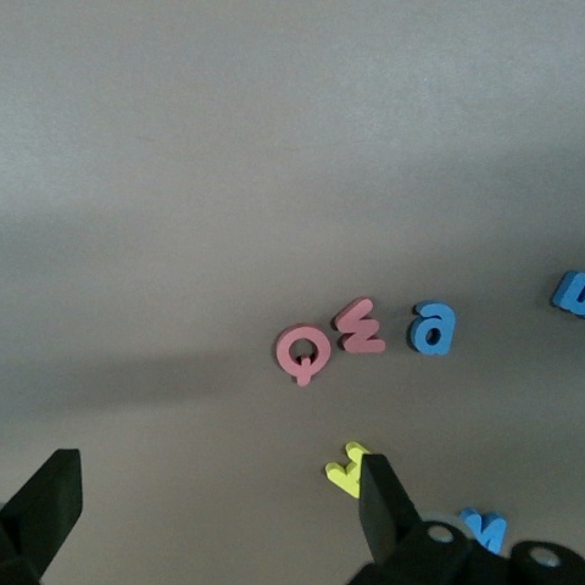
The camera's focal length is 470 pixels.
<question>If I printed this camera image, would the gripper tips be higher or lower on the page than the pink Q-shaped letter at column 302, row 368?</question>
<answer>Lower</answer>
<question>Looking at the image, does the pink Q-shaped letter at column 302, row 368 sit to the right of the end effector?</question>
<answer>Yes</answer>
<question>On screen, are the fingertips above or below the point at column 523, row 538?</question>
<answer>Above</answer>
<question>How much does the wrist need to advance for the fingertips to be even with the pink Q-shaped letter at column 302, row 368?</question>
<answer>Roughly 0.127 metres</answer>
